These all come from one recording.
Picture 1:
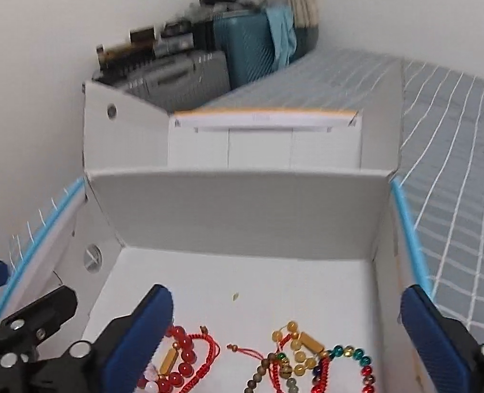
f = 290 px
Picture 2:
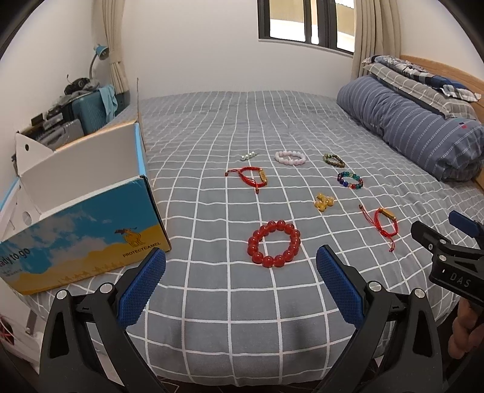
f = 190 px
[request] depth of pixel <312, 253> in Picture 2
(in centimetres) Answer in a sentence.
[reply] Pixel <312, 253> in Picture 2 sits about 22.1 cm away.
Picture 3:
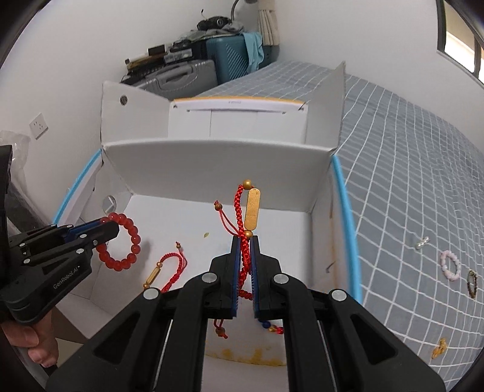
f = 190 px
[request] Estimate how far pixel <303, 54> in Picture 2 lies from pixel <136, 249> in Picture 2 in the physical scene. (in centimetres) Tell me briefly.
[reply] Approximately 138.8 cm.
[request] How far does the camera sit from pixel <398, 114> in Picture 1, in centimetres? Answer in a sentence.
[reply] It's about 23.9 cm away.
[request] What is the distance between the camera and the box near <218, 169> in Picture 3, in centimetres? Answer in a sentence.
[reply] It's roughly 23.6 cm from the lens.
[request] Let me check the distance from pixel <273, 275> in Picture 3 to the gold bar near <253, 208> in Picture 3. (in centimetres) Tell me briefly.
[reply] Close to 5.5 cm.
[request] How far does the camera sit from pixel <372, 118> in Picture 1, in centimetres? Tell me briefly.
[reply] Depth: 36.7 cm.
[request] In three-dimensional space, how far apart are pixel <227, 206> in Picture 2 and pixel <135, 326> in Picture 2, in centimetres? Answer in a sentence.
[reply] My estimate is 21.9 cm.
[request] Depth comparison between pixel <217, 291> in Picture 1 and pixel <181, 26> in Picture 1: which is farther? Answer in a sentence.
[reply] Pixel <181, 26> in Picture 1 sits farther back.
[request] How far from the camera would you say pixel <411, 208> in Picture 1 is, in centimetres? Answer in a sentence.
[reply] It's about 37.6 cm away.
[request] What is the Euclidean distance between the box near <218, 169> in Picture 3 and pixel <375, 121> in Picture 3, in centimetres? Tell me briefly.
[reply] Estimated: 63.9 cm.
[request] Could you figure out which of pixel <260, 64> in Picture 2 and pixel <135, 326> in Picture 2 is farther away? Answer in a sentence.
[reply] Pixel <260, 64> in Picture 2 sits farther back.
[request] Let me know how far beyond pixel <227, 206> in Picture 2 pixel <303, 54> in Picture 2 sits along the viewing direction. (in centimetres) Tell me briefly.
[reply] Roughly 63.3 cm.
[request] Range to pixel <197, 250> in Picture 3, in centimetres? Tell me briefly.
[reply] Depth: 24.5 cm.
